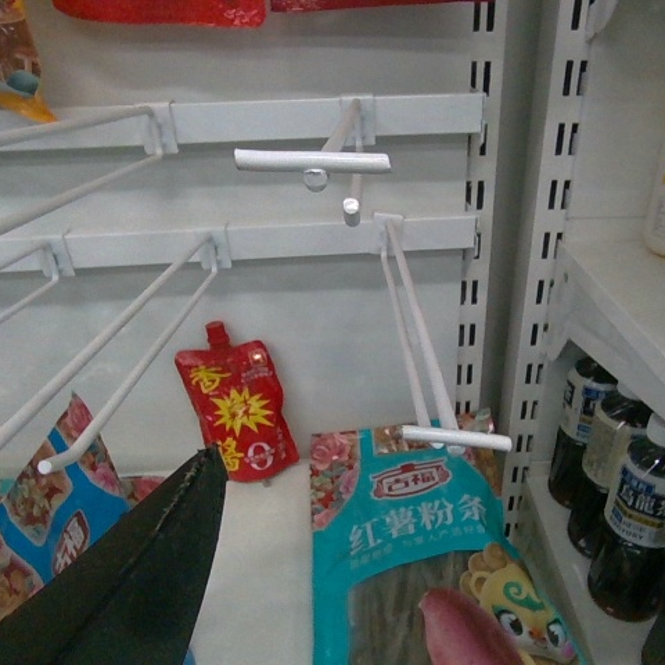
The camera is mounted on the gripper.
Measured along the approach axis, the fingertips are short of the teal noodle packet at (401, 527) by 26 cm.
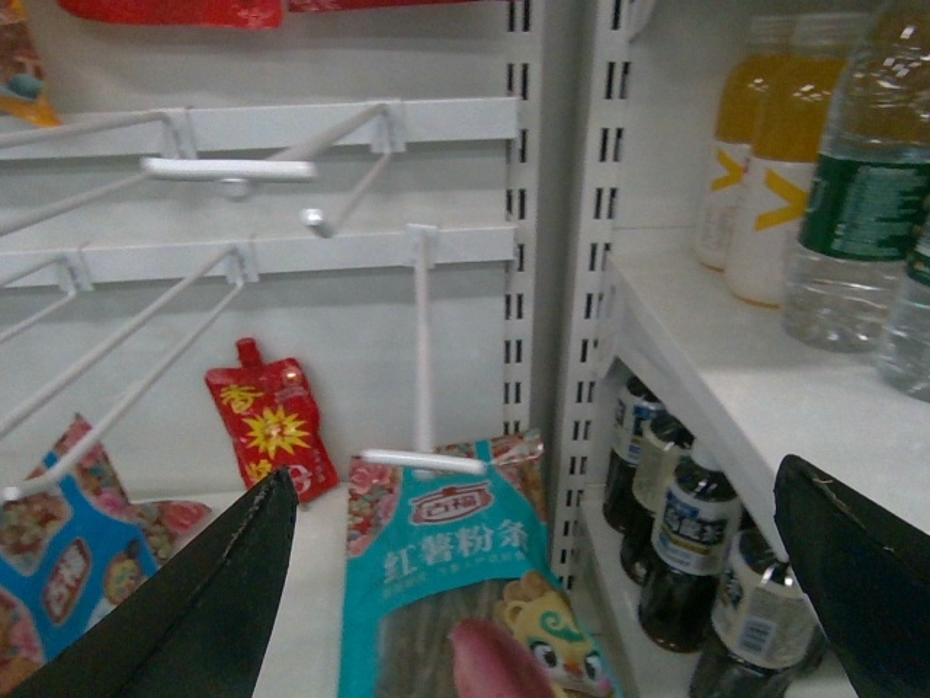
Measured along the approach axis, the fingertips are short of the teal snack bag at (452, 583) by 23 cm.
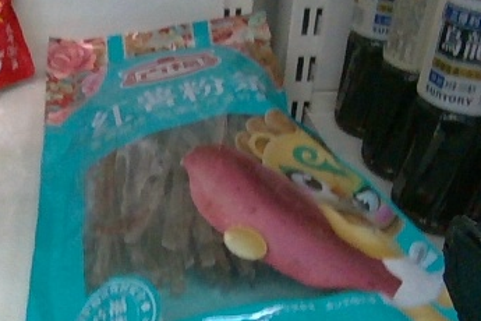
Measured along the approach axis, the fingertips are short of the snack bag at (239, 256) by 12 cm.
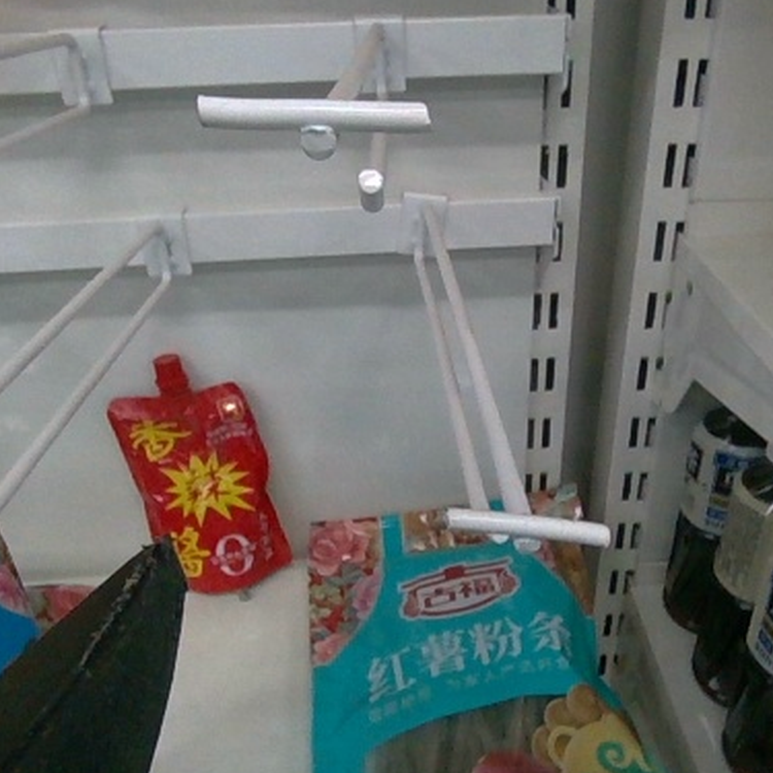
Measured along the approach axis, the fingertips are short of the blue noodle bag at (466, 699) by 23 cm.
